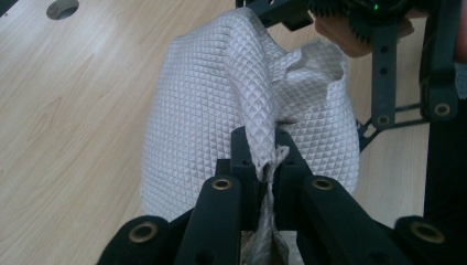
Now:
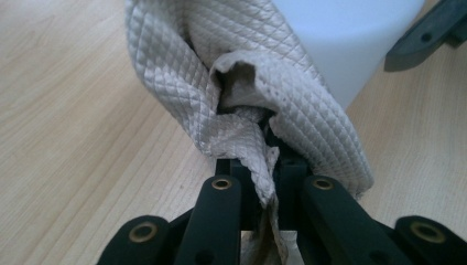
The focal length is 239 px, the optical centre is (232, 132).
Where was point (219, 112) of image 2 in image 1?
hidden
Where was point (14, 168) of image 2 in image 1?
[49, 239]
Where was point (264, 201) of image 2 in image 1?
moved
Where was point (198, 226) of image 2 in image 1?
on the gripper
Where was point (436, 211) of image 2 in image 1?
hidden
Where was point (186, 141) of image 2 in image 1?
[184, 201]
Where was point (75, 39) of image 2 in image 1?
[81, 117]
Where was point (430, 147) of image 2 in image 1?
[377, 185]
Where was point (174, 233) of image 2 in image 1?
on the gripper
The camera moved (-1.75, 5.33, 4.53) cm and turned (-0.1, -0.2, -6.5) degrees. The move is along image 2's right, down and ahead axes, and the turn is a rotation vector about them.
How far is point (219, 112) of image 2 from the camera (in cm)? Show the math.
Match in image 1: hidden, so can't triangulate
Estimated depth ≈ 9.7 cm
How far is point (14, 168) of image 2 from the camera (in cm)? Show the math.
Match in image 1: (49, 239)
Lens distortion: small
Without the rotation = (49, 239) rotated by (0.1, 0.2, 6.5) degrees = (40, 217)
Shift in y = 217 - 168 = 49 px
Pixels from centre = 217 - 132 = 85 px
Depth = (focal length · move down - pixels from centre · move ahead) / shift = (239 · 5.33 - 85 · 4.53) / 49 = (1273.87 - 385.05) / 49 = 888.82 / 49 = 18.1 cm
